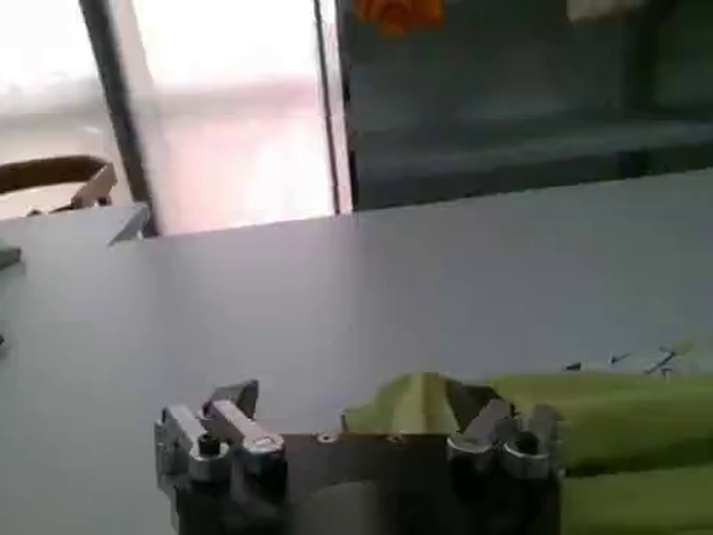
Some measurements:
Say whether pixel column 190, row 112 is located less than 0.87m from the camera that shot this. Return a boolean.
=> False
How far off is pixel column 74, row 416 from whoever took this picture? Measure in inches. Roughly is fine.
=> About 11in
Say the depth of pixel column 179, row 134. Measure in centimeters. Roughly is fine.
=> About 161cm
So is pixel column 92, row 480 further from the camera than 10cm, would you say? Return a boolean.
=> True
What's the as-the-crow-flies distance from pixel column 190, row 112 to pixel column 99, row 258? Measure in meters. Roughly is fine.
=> About 1.19m
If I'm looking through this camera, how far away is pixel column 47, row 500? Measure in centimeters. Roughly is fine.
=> About 23cm
